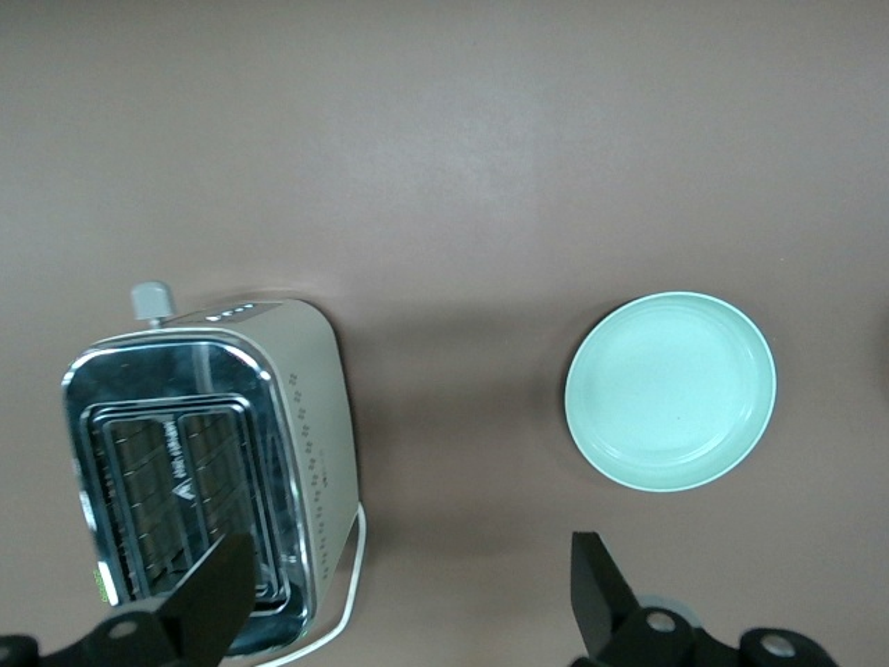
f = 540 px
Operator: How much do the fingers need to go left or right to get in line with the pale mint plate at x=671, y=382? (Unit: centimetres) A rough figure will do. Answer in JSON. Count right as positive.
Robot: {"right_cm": 23}
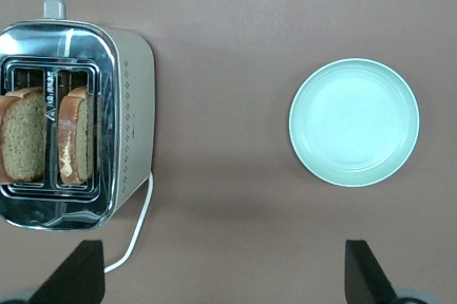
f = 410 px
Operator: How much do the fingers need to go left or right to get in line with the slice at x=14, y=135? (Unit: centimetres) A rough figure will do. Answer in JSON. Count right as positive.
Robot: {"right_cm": -25}
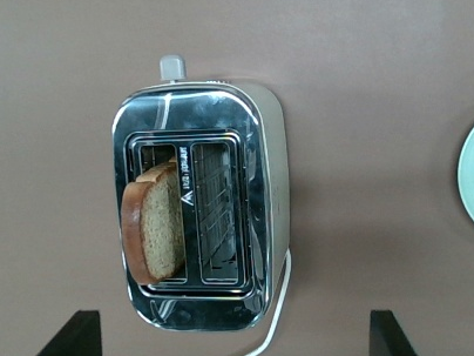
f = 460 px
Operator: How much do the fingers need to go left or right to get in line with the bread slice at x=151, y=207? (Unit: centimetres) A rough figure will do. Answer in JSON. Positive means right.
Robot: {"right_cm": -10}
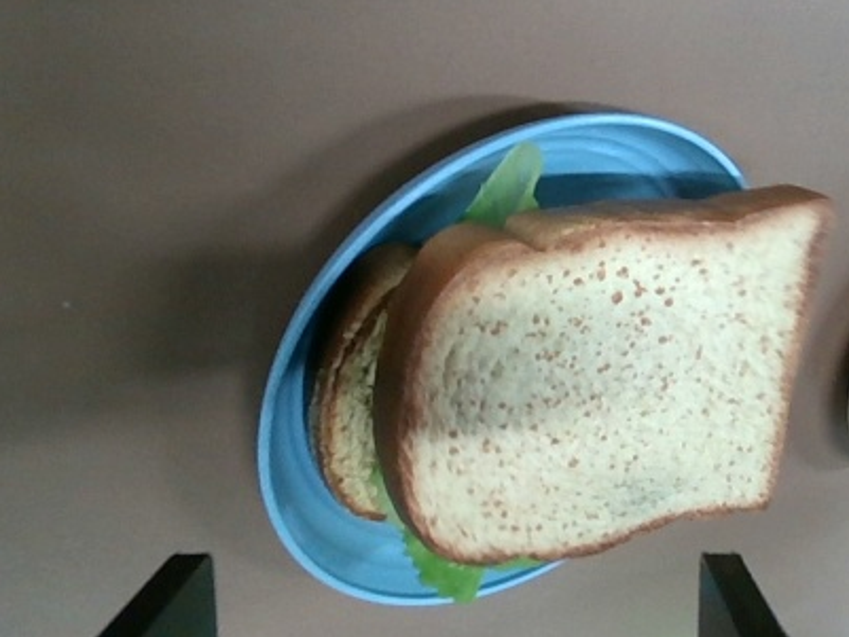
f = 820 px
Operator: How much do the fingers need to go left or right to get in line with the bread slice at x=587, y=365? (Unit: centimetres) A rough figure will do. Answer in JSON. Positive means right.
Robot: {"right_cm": 3}
